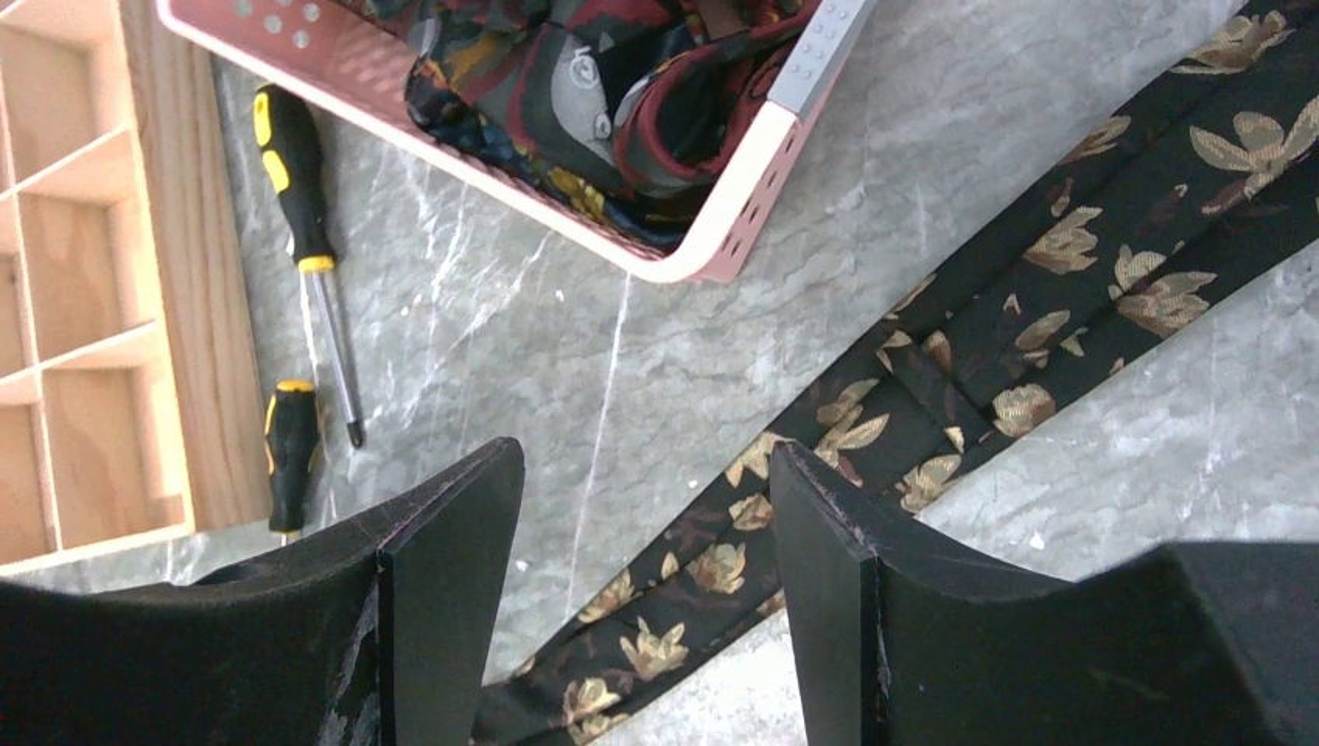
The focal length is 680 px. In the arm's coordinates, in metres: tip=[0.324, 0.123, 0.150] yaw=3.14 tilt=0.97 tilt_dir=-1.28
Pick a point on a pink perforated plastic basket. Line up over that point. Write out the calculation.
Pink perforated plastic basket: pixel (294, 39)
Spot straight below the gripper: (792, 427)
Gap right in the picture ≈ -0.228 m
Gap up in the picture ≈ 0.185 m
Picture right, in the arm's axes = (cos(yaw), sin(yaw)) = (cos(3.14), sin(3.14)) = (-1.000, 0.002)
Picture up, in the arm's axes = (-sin(yaw), cos(yaw)) = (-0.002, -1.000)
Move = gap right × picture right + gap up × picture up = -0.228 × (-1.000, 0.002) + 0.185 × (-0.002, -1.000) = (0.228, -0.185) m
Target = tip + move = (0.324, 0.123) + (0.228, -0.185) = (0.552, -0.062) m
Distance to move = √(0.228² + (-0.185)²) = 0.294 m
Already lined up (within 0.02 m)? 0.294 ≥ 0.02, so no
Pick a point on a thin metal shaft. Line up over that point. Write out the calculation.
Thin metal shaft: pixel (350, 404)
Spot straight below the gripper: (792, 427)
Gap right in the picture ≈ -0.237 m
Gap up in the picture ≈ 0.008 m
Picture right, in the arm's axes = (cos(yaw), sin(yaw)) = (cos(3.14), sin(3.14)) = (-1.000, 0.002)
Picture up, in the arm's axes = (-sin(yaw), cos(yaw)) = (-0.002, -1.000)
Move = gap right × picture right + gap up × picture up = -0.237 × (-1.000, 0.002) + 0.008 × (-0.002, -1.000) = (0.237, -0.008) m
Target = tip + move = (0.324, 0.123) + (0.237, -0.008) = (0.561, 0.115) m
Distance to move = √(0.237² + (-0.008)²) = 0.237 m
Already lined up (within 0.02 m)? 0.237 ≥ 0.02, so no
